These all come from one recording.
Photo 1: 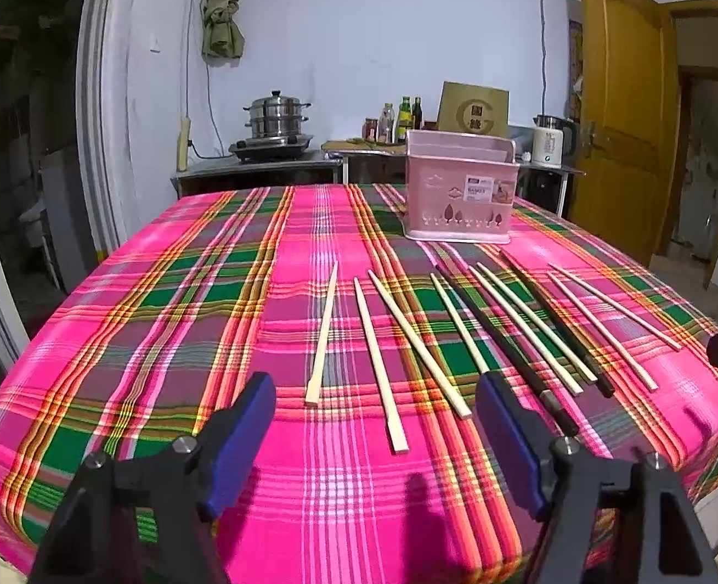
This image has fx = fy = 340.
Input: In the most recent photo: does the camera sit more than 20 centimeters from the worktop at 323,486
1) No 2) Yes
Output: 1
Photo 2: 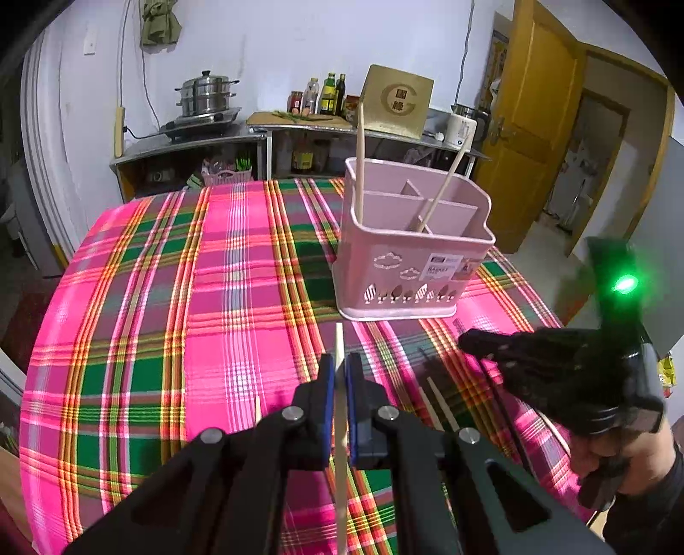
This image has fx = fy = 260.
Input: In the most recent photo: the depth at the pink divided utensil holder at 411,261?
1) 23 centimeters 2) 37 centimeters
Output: 1
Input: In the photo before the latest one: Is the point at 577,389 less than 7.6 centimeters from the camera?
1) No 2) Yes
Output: 1
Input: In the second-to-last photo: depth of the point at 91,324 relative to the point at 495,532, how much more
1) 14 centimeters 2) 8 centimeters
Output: 1
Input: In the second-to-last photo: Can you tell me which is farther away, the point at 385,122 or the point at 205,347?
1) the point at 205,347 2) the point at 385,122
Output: 2
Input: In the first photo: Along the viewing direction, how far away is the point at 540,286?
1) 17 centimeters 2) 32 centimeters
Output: 2
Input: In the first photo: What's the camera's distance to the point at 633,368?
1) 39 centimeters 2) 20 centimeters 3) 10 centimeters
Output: 2
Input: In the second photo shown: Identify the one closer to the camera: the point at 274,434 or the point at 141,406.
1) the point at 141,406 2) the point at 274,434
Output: 2
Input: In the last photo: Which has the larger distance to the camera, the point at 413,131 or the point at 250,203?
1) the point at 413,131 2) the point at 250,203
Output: 1
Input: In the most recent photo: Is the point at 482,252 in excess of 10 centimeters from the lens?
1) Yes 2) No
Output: 1
